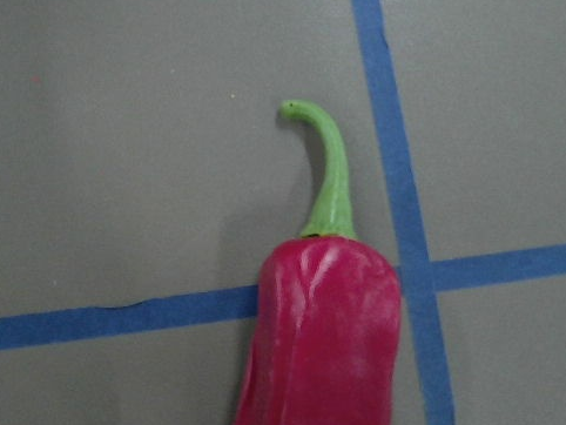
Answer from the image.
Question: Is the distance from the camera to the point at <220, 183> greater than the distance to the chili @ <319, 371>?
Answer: yes

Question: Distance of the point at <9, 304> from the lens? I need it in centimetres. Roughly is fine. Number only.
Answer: 17

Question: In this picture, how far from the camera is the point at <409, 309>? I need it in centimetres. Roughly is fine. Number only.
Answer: 18

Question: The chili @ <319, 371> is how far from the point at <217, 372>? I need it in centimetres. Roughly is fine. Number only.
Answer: 4

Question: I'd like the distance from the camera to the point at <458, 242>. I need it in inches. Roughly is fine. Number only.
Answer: 7

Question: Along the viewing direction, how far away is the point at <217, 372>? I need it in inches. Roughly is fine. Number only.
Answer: 7

